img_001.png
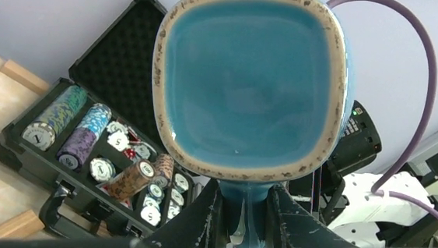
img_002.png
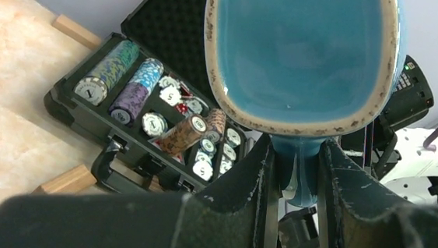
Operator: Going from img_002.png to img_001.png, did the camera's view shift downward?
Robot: No
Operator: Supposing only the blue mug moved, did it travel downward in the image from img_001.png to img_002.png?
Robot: No
